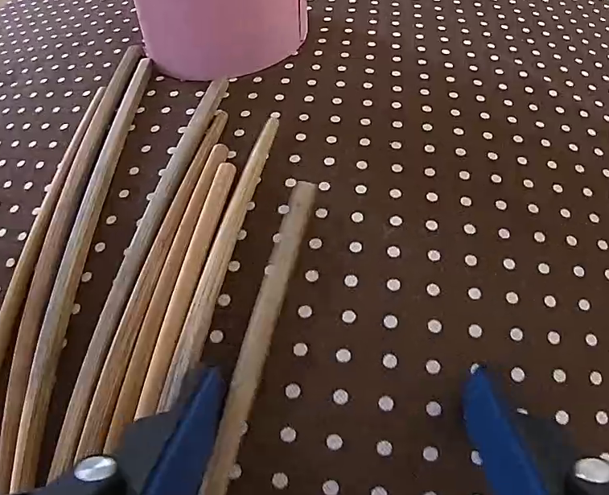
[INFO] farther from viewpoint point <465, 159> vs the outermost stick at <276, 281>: Point <465, 159>.
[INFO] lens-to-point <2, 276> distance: 14.5 cm.
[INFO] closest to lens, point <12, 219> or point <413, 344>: Point <413, 344>.
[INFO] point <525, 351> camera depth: 12.0 cm.
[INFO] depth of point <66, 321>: 13.0 cm.
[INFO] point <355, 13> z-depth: 23.0 cm.
